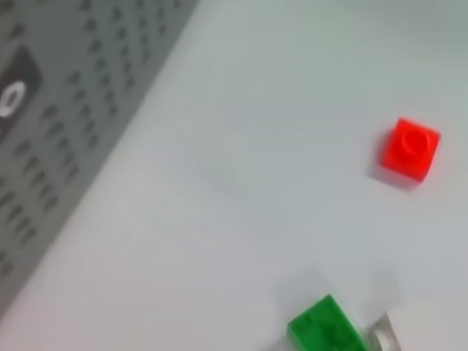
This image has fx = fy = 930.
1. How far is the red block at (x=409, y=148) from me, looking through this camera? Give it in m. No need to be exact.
It's roughly 0.30 meters from the lens.
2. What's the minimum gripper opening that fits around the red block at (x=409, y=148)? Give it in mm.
That'd be about 17 millimeters.
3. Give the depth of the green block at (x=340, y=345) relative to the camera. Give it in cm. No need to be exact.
About 27 centimeters from the camera.
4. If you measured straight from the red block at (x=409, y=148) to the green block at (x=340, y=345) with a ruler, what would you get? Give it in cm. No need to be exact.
~7 centimeters
